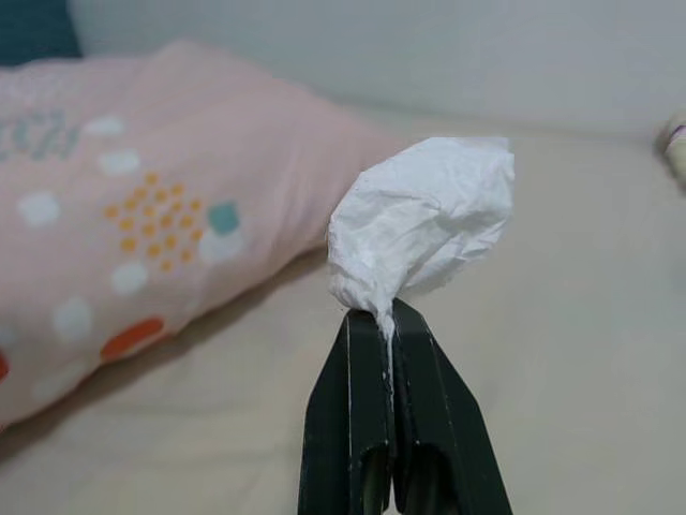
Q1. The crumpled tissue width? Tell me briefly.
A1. The true width of the crumpled tissue is 37 mm.

